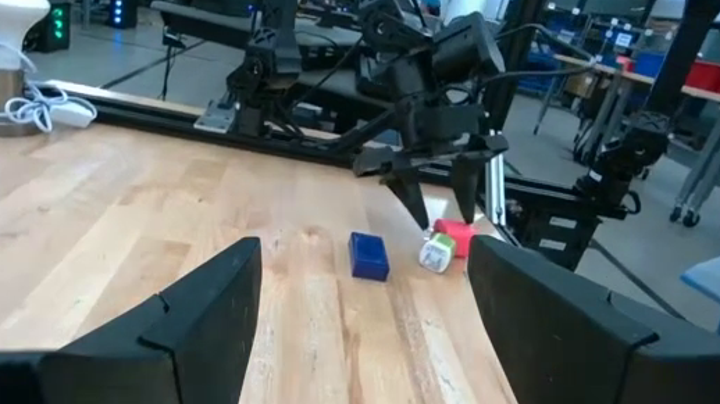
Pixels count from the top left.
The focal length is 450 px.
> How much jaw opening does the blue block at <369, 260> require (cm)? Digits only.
3.6
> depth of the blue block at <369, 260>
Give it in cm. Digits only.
43.1
